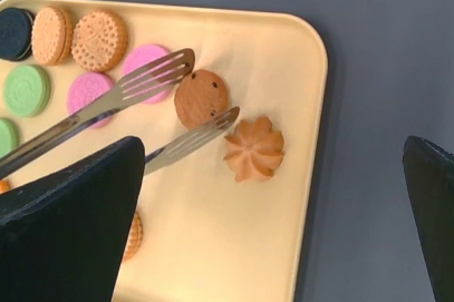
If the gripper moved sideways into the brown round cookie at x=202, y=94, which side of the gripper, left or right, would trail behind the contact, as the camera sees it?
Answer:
right
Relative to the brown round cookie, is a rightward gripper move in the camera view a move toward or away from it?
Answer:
away from
